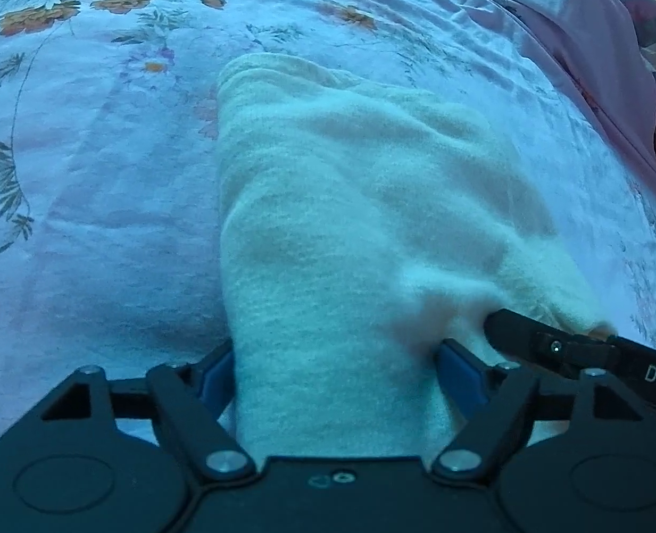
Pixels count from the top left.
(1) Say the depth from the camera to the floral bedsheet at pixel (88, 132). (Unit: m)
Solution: I'd say 0.152 m.
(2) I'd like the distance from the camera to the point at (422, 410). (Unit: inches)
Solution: The camera is 5.1 in from the point at (422, 410).
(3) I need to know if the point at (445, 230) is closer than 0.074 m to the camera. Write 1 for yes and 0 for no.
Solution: 0
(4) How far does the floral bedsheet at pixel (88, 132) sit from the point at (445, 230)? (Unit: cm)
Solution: They're about 17.4 cm apart.
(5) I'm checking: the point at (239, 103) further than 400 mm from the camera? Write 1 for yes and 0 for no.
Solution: 0
